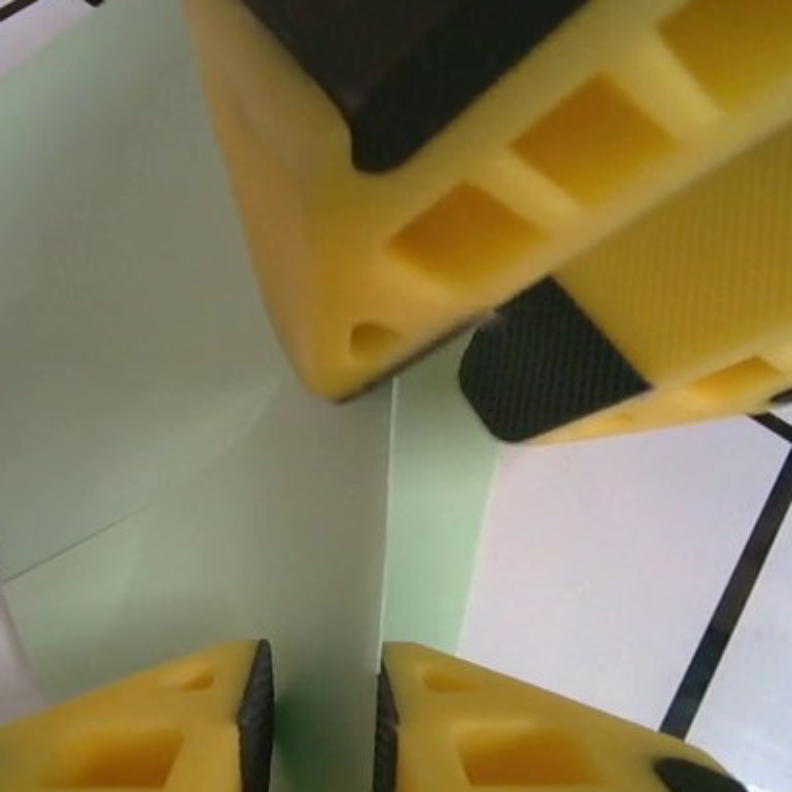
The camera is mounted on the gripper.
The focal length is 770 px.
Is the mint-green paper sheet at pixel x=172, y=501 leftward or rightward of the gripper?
Left
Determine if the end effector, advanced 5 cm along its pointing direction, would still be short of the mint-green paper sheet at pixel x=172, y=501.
No
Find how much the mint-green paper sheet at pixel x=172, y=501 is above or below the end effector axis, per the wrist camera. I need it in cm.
Up 0.2 cm
